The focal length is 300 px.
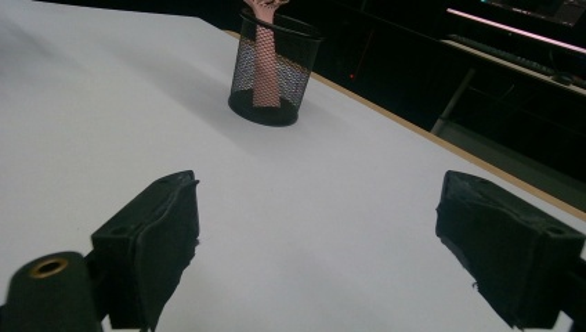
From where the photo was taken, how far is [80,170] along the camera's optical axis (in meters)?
0.197

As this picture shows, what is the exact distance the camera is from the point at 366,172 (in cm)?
30.2

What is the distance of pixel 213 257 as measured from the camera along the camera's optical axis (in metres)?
0.171

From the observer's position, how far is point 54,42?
0.346 m

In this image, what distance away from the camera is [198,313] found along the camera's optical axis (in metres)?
0.143

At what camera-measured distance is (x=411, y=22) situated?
1457mm

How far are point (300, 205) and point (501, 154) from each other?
64.31 inches

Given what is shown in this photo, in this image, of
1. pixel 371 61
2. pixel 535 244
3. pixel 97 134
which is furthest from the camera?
pixel 371 61

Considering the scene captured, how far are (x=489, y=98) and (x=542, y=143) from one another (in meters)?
0.319

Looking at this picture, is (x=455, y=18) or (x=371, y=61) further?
(x=371, y=61)

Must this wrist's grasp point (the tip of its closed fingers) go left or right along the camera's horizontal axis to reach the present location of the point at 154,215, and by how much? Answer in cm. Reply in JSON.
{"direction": "left", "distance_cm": 4.0}

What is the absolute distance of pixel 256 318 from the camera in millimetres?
149

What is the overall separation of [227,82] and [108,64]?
13.6 cm

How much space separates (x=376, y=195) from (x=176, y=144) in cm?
18.0

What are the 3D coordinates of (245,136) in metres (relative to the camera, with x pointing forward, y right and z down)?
(0.294, -0.046, -0.029)

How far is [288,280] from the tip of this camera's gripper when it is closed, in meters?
0.086

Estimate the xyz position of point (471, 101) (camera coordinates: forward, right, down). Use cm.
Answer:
(154.7, 93.0, -33.2)

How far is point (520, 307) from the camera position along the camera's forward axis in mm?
68

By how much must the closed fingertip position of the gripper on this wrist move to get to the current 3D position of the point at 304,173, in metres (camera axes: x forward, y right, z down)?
(0.157, 0.002, 0.000)

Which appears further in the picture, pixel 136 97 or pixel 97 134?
pixel 136 97

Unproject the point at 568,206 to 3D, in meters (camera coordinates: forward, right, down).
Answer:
(0.421, 0.389, 0.058)

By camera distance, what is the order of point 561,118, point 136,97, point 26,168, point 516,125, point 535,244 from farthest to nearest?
point 516,125
point 561,118
point 136,97
point 26,168
point 535,244

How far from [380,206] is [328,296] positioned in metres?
0.111

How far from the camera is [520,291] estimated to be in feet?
0.222

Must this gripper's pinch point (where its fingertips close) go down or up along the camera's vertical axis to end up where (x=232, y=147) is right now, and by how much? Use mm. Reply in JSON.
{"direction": "up", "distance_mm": 23}

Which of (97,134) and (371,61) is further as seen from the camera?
(371,61)
